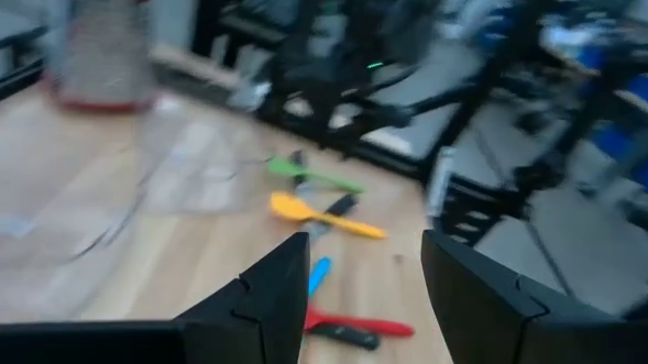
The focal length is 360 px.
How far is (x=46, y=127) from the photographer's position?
1.673 feet

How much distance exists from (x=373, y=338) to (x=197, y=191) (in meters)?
0.316

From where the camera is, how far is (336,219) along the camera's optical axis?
57.3 centimetres

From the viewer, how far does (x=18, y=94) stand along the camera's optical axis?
1.760 feet

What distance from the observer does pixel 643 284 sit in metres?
2.668

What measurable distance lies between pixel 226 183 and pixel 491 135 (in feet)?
12.909

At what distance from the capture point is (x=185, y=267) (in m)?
0.424

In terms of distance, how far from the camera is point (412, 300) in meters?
0.518

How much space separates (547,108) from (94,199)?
527.5cm

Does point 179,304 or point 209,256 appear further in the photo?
point 209,256

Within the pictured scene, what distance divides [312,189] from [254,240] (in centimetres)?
17.2

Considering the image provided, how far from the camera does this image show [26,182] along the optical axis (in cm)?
43.2

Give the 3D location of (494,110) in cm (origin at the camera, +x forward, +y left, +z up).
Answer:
(472.7, -229.1, 96.2)

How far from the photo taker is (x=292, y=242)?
0.097 m

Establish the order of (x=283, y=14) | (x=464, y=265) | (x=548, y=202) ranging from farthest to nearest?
(x=548, y=202) → (x=283, y=14) → (x=464, y=265)

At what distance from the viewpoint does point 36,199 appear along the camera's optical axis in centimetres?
42.0

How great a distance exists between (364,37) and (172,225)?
334 millimetres

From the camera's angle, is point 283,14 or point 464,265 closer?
point 464,265

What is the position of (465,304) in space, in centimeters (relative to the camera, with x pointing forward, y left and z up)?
(7.7, -3.1, -2.7)

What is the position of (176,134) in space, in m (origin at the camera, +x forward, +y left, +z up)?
(0.607, 0.250, 0.080)

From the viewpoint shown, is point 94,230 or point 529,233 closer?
point 94,230

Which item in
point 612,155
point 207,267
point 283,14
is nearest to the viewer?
point 207,267

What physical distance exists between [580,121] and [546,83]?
476.1cm
